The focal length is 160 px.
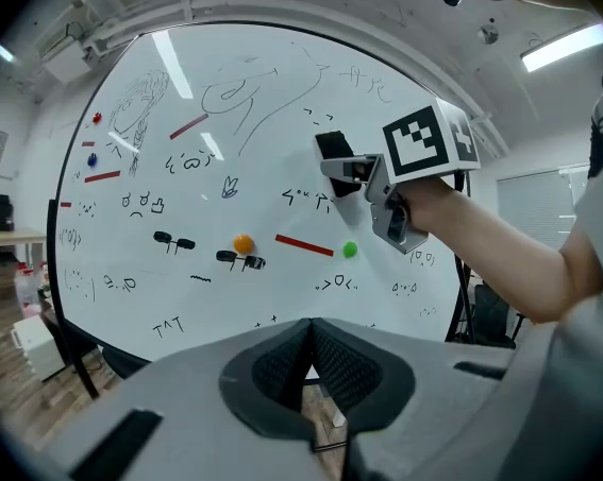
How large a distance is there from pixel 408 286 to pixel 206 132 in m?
0.528

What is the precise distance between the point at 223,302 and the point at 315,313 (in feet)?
0.540

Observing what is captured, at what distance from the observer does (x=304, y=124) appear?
26.5cm

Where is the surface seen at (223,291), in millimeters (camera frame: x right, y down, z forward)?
(-131, 86, 250)

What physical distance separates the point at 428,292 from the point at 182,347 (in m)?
0.578

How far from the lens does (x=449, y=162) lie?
0.092m

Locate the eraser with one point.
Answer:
(335, 150)

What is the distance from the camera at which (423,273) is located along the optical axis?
0.336 metres

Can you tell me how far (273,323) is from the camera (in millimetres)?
268

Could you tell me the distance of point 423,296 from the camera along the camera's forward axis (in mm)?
341

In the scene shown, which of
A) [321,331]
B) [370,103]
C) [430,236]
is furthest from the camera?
[430,236]

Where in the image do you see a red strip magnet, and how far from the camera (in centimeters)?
[305,245], 27.5 centimeters

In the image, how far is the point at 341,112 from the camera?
0.914 ft

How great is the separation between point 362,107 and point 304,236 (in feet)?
1.058

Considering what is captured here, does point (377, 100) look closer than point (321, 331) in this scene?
No

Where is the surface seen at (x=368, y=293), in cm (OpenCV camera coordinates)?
(13.7, 11.0, 30.4)

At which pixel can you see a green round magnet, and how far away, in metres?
(349,250), 0.281 metres

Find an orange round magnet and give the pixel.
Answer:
(243, 243)

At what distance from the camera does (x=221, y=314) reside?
25.0 centimetres

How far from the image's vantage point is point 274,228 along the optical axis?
26.3 centimetres

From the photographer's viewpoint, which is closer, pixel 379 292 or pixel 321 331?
pixel 321 331
